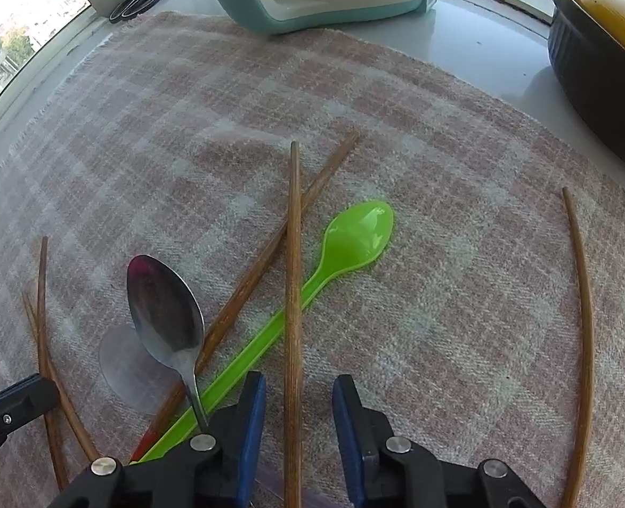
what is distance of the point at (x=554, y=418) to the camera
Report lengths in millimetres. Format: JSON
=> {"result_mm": 101}
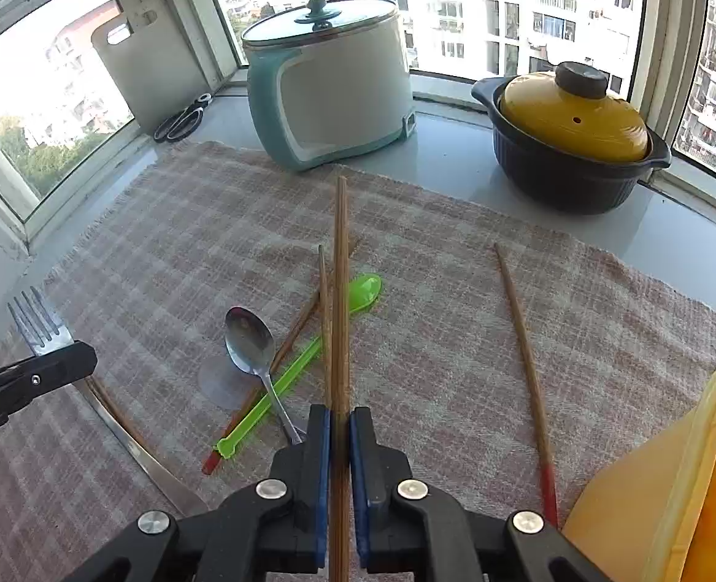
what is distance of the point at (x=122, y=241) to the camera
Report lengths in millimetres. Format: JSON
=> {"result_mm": 384}
